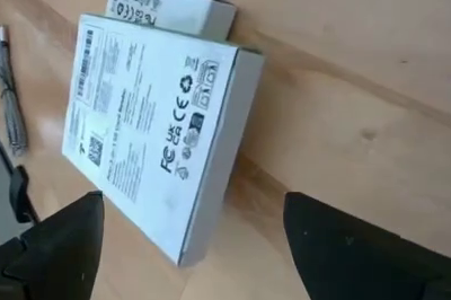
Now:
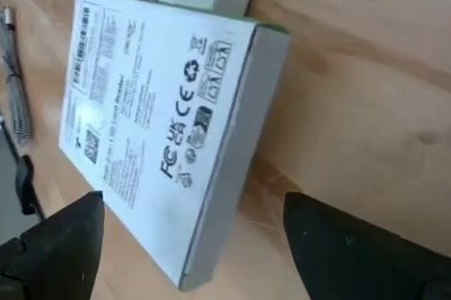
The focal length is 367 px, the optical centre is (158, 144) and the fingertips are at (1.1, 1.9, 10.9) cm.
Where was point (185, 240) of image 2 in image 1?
[182, 225]
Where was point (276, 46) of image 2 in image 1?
[254, 65]
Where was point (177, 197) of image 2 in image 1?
[175, 188]
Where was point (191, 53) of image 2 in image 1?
[185, 70]
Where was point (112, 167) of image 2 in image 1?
[115, 167]
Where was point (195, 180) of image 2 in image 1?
[191, 173]
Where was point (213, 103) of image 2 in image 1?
[205, 109]
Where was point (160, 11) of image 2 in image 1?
[158, 35]
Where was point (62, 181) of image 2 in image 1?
[59, 187]
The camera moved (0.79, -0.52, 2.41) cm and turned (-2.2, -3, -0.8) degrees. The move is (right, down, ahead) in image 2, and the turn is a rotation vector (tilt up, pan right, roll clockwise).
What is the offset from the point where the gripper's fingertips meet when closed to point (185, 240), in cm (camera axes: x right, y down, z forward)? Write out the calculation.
In image 1: (182, 225)
Lens distortion: small
Without the rotation = (182, 225) rotated by (2.2, 3, 0.8) degrees = (200, 211)
Shift in y = 211 - 240 = -29 px
Pixels from centre = 211 - 144 = 67 px
Depth = (focal length × move down - pixels from centre × move ahead) / shift = (367 × (-0.52) - 67 × 2.41) / (-29) = (-190.84 - 161.47) / (-29) = -352.31 / (-29) = 12.1 cm
Right of the camera = (x - centre x) × depth / focal length = (185 - 158) × 12.1 / 367 = 0.9 cm
Down from the camera = (y - centre y) × depth / focal length = (240 - 144) × 12.1 / 367 = 3.2 cm
From the fingertips = (right, down, depth) - fingertips = (0.9, 3.2, 12.1) - (1.1, 1.9, 10.9) = (-0.2, 1.3, 1.2) cm
If I closed now, would that point be between the fingertips? maybe
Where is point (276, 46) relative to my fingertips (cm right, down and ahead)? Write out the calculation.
In image 1: (254, 65)
Lens distortion: small
Without the rotation = (254, 65) rotated by (2.2, 3, 0.8) degrees = (277, 50)
Shift in y = 50 - 46 = 4 px, too small to triangulate
Depth by eye ≈ 9.9 cm
Right of the camera = (x - centre x) × depth / focal length = (276 - 158) × 9.9 / 367 = 3.2 cm
Down from the camera = (y - centre y) × depth / focal length = (46 - 144) × 9.9 / 367 = -2.6 cm
From the fingertips = (right, down, depth) - fingertips = (3.2, -2.6, 9.9) - (1.1, 1.9, 10.9) = (2.1, -4.5, -1.0) cm
If I closed now, would that point be between the fingertips? no
